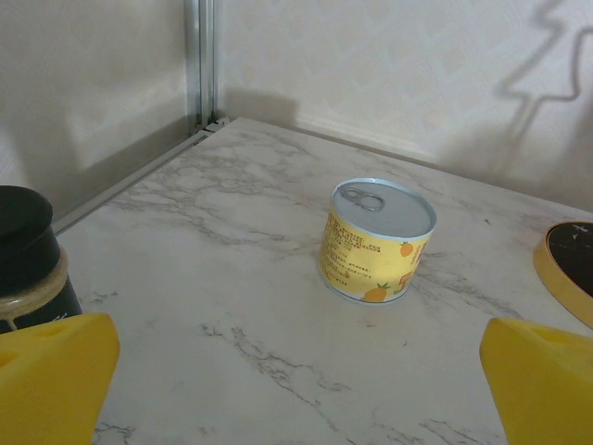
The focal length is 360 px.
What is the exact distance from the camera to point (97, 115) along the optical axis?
1.231 feet

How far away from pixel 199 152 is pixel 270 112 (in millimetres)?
151

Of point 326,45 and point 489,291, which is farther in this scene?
point 326,45

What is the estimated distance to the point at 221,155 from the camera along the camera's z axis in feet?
1.362

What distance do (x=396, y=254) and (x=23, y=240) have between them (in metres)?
0.194

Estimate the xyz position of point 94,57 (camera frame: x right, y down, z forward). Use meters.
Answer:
(-0.195, -0.159, 0.348)

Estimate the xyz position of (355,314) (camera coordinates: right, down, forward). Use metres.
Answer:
(0.042, 0.065, 0.252)

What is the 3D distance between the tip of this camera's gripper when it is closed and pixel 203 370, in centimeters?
13.5

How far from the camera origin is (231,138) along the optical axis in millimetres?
452

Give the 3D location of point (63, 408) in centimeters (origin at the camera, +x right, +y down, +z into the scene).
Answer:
(-4.9, 4.0, 7.6)

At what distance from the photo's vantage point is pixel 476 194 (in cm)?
41.7

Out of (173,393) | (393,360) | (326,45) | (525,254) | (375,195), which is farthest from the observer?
(326,45)

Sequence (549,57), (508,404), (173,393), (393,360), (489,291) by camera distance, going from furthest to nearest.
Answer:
1. (549,57)
2. (489,291)
3. (393,360)
4. (173,393)
5. (508,404)

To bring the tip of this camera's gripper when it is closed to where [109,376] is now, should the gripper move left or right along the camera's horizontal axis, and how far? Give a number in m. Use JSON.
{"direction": "left", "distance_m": 0.049}

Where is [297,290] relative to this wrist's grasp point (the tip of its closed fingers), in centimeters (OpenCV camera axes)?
(0.1, 2.1, 16.9)

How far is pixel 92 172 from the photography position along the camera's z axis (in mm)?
390

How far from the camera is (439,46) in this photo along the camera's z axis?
0.404 m

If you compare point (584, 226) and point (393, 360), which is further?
point (584, 226)

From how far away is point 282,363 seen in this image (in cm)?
21.5

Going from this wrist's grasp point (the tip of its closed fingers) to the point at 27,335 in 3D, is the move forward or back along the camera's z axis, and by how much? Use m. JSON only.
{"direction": "back", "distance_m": 0.017}

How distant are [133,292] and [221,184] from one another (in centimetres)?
15.3

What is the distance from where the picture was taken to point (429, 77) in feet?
1.390

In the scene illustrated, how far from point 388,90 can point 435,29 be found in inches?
3.21

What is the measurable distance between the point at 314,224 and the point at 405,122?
22.1 centimetres

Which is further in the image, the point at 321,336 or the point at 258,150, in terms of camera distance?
the point at 258,150

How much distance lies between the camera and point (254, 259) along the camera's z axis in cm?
28.4

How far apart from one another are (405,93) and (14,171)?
1.361 ft
